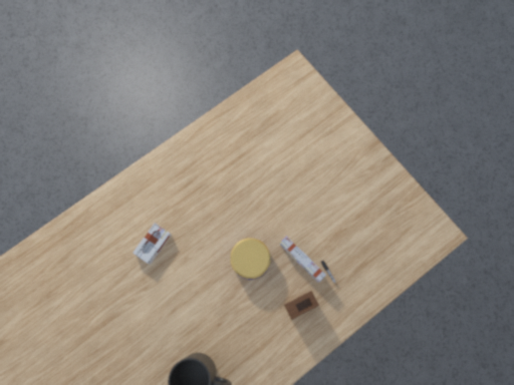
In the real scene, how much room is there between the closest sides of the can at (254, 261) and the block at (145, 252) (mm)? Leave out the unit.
140

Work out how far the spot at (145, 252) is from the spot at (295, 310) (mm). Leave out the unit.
343

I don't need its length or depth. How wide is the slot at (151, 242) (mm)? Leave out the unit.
21

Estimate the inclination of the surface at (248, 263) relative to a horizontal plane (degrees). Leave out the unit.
0

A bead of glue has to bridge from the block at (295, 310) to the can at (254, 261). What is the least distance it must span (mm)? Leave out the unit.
74

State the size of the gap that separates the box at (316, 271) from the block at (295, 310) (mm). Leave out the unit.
25

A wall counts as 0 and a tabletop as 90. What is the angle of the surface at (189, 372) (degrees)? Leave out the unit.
90

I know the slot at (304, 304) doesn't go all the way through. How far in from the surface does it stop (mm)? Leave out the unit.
14

